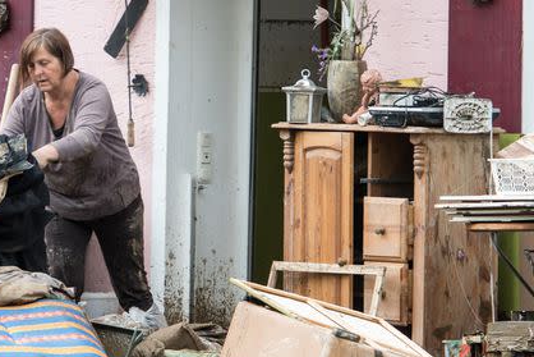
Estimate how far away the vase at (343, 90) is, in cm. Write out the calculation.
Endpoints: (340, 59), (340, 121)
Real size ≈ 30.8 cm
Size in the image = 121 − 59 = 62 px
Focal length ≈ 2870 px
Distance from the camera = focal length × real size ÷ size in the image = 2870 × 30.8 ÷ 62 = 1425.7 cm
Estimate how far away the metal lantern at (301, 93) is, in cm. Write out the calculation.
Endpoints: (305, 68), (305, 124)
Real size ≈ 28.1 cm
Size in the image = 124 − 68 = 56 px
Distance from the camera = focal length × real size ÷ size in the image = 2870 × 28.1 ÷ 56 = 1440.1 cm
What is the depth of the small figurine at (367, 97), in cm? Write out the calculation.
Endpoints: (376, 69), (351, 123)
Real size ≈ 29.7 cm
Size in the image = √((376 − 351)² + (123 − 69)²) = 60 px
Distance from the camera = focal length × real size ÷ size in the image = 2870 × 29.7 ÷ 60 = 1420.7 cm
